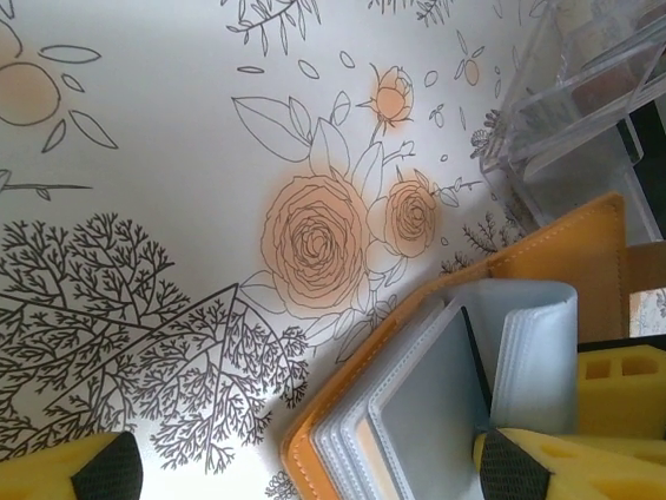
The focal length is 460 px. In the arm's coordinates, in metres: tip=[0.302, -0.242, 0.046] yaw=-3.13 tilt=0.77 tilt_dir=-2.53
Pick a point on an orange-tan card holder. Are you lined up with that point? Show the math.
Orange-tan card holder: pixel (581, 250)
Where the gripper would land, going straight down: (232, 414)
Gap right in the image: about 0.128 m
Gap up in the image: about 0.042 m
Image right, in the arm's axes = (cos(yaw), sin(yaw)) = (cos(-3.13), sin(-3.13)) = (-1.000, -0.012)
Image up, in the arm's axes = (-sin(yaw), cos(yaw)) = (0.012, -1.000)
Move = gap right * image right + gap up * image up = 0.128 * (-1.000, -0.012) + 0.042 * (0.012, -1.000) = (-0.127, -0.044) m
Goal = tip + move = (0.302, -0.242) + (-0.127, -0.044) = (0.175, -0.286) m
Length of the move = sqrt((-0.127)^2 + (-0.044)^2) = 0.134 m
Lined up (within 0.02 m)? 0.134 >= 0.02, so no
